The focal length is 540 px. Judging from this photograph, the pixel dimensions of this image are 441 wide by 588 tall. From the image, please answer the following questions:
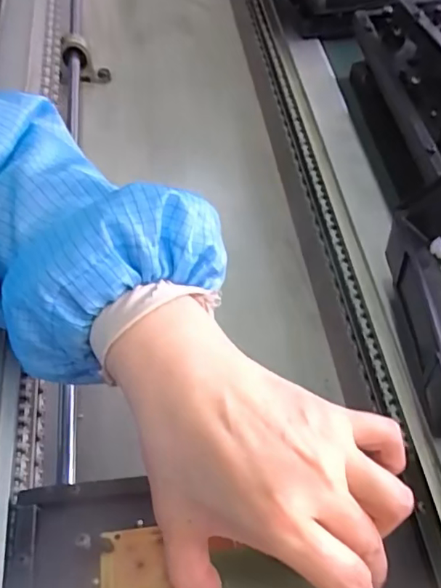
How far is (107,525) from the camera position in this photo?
282 millimetres

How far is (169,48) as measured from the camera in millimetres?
818

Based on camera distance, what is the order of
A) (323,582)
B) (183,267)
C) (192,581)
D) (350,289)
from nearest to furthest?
(323,582)
(192,581)
(183,267)
(350,289)

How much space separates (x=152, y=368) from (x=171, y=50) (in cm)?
68.9

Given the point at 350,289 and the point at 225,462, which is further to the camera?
the point at 350,289

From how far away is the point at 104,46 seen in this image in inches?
32.71

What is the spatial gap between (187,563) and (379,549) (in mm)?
88

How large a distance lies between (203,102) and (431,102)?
40.4cm

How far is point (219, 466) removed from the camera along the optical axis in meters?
0.204

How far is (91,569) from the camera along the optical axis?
266 millimetres

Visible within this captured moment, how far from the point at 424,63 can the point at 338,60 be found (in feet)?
0.545

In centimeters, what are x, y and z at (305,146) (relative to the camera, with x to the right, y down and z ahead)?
(8.1, -13.1, 53.4)

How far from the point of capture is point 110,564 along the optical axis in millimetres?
270

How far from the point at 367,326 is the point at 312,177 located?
175 mm

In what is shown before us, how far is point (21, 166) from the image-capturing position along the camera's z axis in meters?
0.281

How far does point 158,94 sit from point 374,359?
568 millimetres

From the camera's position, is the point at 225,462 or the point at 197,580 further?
the point at 197,580

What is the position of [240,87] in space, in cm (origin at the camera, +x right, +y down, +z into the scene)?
(3.0, -26.4, 78.4)

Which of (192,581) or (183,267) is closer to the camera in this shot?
(192,581)

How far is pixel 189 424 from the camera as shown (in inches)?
8.35

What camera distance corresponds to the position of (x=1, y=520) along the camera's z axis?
283 mm

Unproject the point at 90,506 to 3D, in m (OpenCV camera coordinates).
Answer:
(-0.073, 0.120, 0.287)

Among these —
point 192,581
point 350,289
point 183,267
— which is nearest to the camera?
point 192,581
